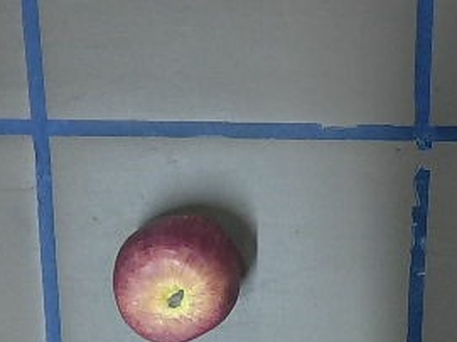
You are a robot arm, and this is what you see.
> How much jaw opening does the red apple at (179, 263) require, in cm?
around 7.8 cm
